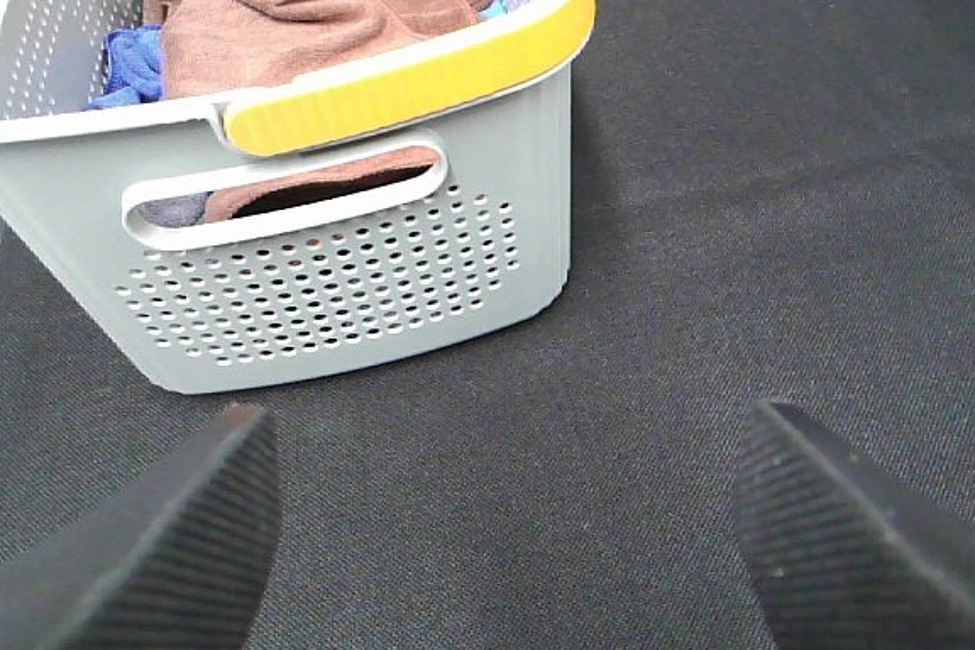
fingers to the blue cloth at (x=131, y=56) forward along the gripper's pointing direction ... 39.2 cm.
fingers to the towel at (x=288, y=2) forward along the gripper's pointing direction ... 40.1 cm.
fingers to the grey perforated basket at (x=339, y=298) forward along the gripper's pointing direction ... 24.0 cm.
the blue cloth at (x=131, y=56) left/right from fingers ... Left by 20.9 cm.
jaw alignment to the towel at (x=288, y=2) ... Left by 11.8 cm and up by 3.1 cm.
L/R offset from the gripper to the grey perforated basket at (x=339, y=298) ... Left by 7.1 cm.
